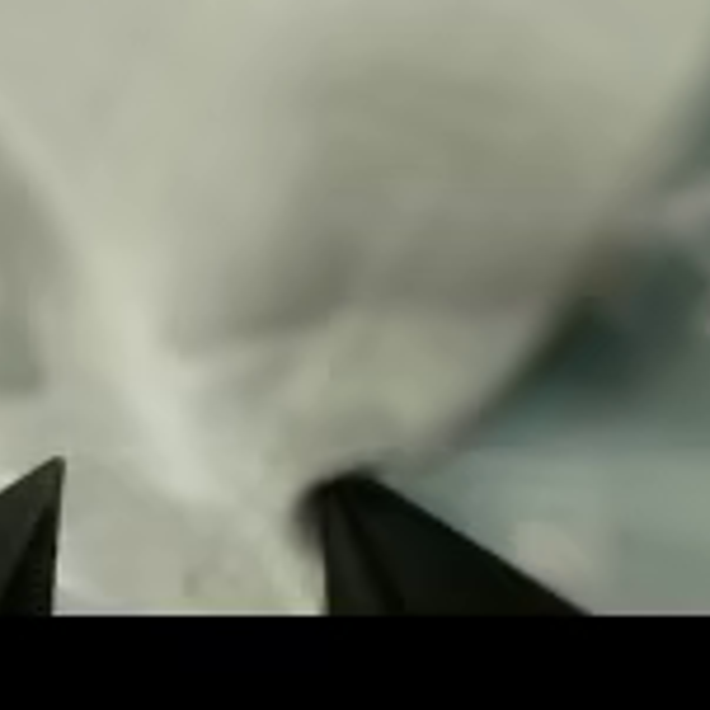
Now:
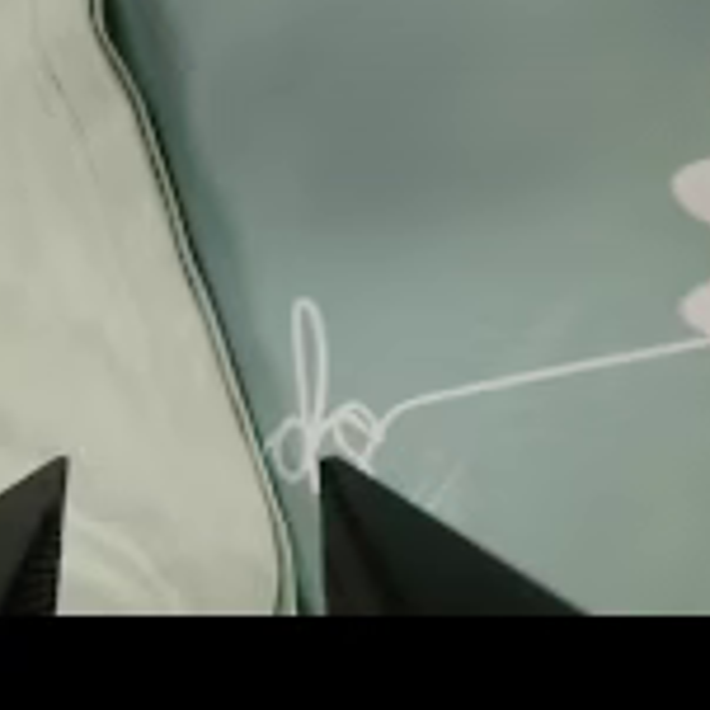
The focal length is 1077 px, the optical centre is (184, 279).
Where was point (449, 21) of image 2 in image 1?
out of view
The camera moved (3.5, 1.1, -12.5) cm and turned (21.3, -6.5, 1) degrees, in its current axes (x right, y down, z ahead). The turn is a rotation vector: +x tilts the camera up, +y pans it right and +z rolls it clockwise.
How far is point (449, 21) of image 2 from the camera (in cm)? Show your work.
Same point in image 1: out of view, so can't triangulate
Depth ≈ 19.3 cm
